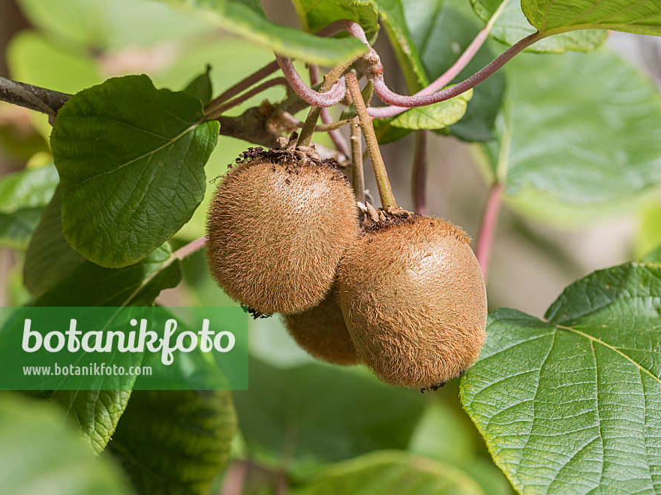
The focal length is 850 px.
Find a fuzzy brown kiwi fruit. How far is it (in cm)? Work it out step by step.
Pixel: (414, 301)
Opposite edges: (395, 217), (432, 385)
Span in the image = sqrt((432 - 395)^2 + (385 - 217)^2) = 172 px
Physical span: about 5.7 cm
Distance = focal length * physical span / span in the image = 850 * 5.7 / 172 = 28.2 cm
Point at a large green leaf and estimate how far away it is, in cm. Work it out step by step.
Pixel: (104, 294)
Opposite edges: (85, 439), (116, 269)
Span in the image = sqrt((116 - 85)^2 + (439 - 269)^2) = 173 px
Physical span: about 6.9 cm
Distance = focal length * physical span / span in the image = 850 * 6.9 / 173 = 33.9 cm
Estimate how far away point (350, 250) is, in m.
0.295
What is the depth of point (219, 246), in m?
0.291
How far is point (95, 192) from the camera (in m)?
0.303
